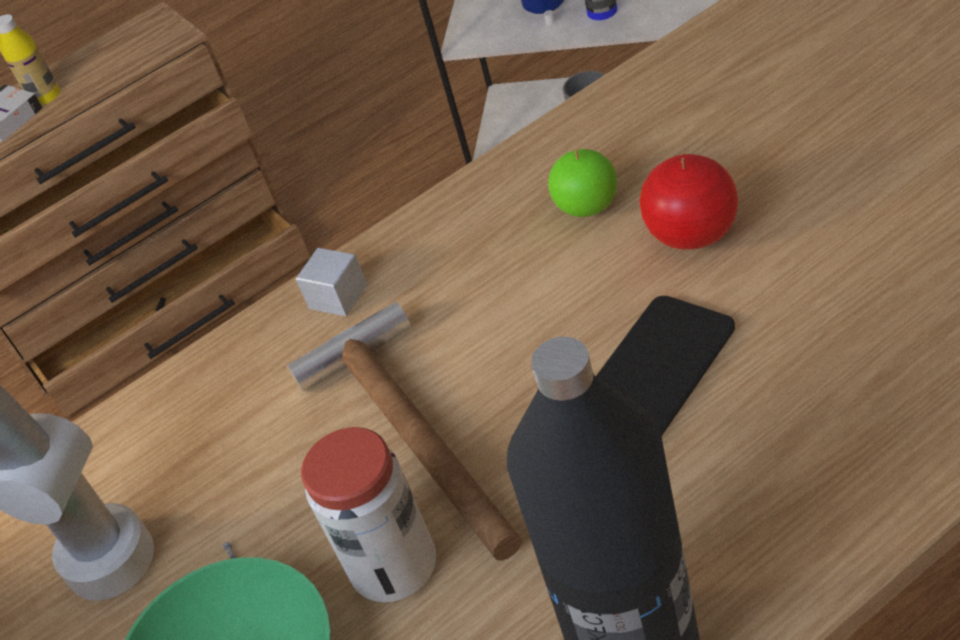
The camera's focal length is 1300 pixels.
the hammer at pixel <407, 420> observed depth - 41.3 inches
distance camera to point <516, 49> - 86.7 inches
lens-to-block at pixel <331, 281> distance - 45.6 inches
point <399, 39> vs the bottle at pixel <599, 505> depth delta - 81.5 inches
further back: point <97, 471> or the jar at pixel <368, 514> - Point <97, 471>
farther from camera (point <665, 244> vs point <605, 592>) - Point <665, 244>
